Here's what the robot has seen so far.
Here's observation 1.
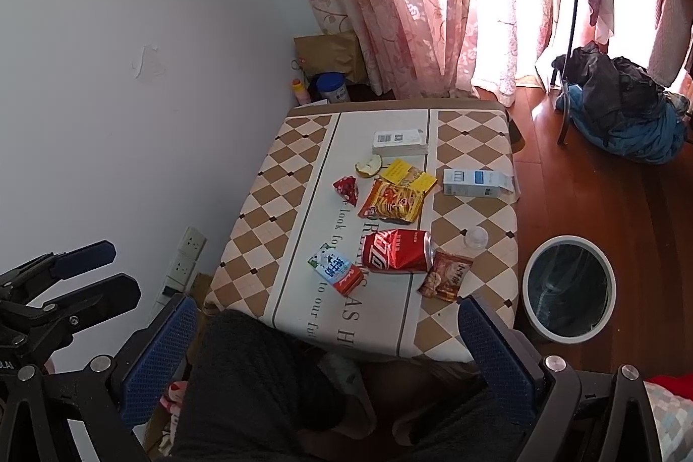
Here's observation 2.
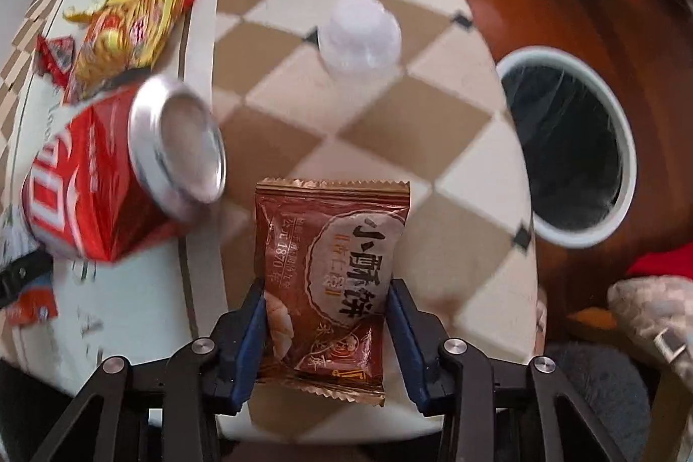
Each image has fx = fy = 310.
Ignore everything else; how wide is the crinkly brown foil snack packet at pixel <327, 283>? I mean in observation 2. 1.7 inches
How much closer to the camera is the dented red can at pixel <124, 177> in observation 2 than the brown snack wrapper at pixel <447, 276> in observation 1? 14.0 inches
